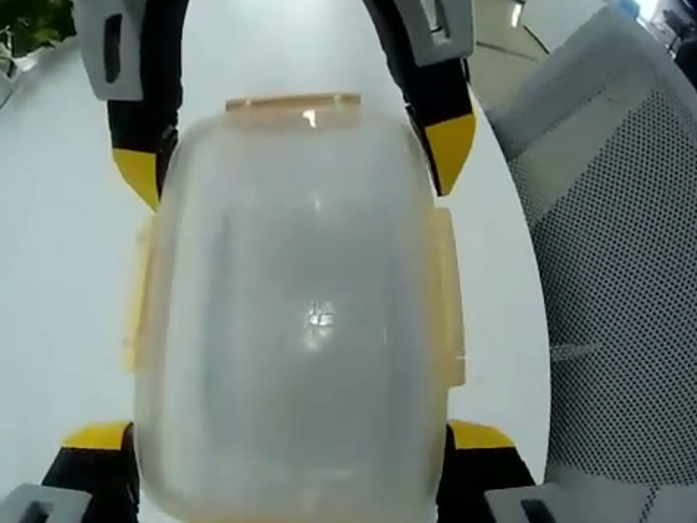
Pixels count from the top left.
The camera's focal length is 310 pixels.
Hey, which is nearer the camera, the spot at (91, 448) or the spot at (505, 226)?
spot at (91, 448)
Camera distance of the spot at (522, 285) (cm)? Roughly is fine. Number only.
18
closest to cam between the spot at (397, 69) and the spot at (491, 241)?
spot at (397, 69)
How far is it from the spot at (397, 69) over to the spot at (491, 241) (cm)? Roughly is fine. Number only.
13
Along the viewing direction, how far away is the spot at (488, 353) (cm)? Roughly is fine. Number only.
17
